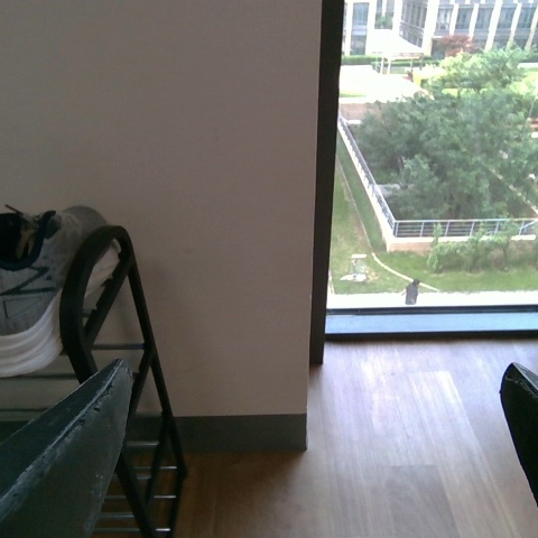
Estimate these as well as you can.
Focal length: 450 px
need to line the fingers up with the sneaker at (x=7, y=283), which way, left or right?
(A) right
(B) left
B
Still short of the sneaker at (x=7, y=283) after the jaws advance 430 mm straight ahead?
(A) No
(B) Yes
A
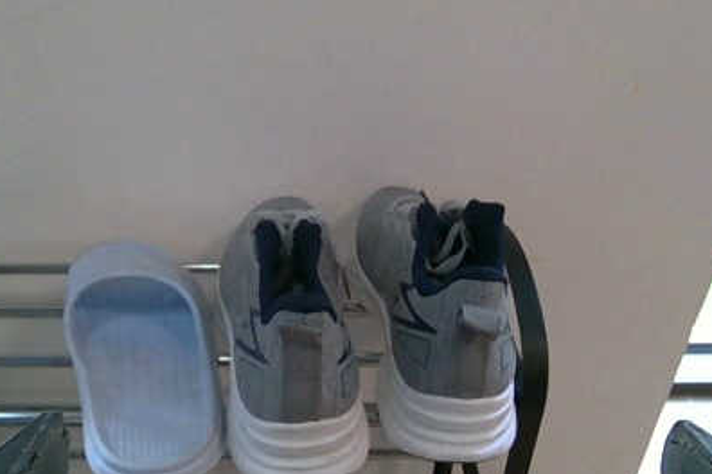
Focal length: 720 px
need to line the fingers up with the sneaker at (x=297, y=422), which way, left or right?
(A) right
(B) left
B
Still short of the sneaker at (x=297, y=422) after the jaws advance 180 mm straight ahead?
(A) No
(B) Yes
B
